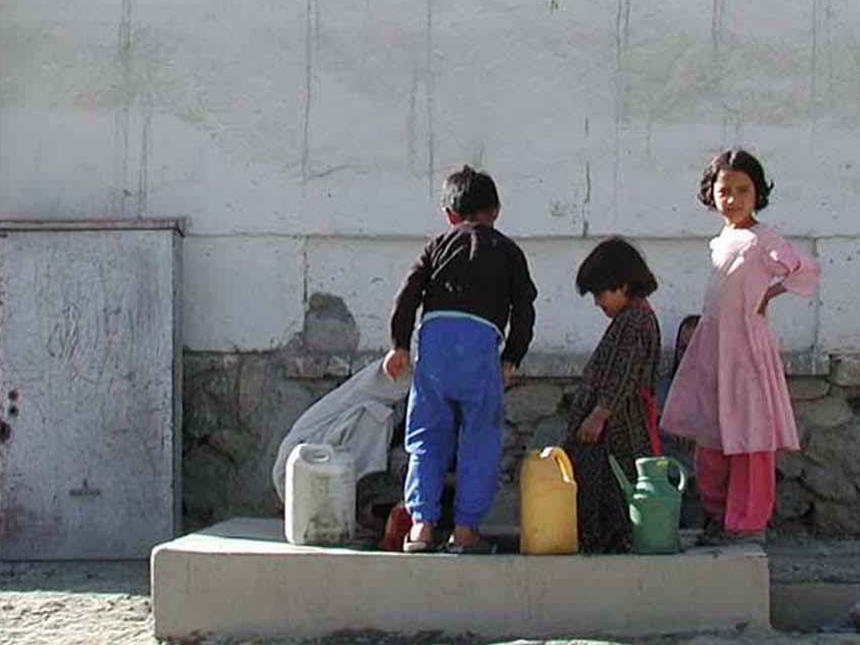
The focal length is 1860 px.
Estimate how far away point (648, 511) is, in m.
5.445
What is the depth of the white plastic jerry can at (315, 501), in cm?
557.4
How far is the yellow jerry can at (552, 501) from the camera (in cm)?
544.1
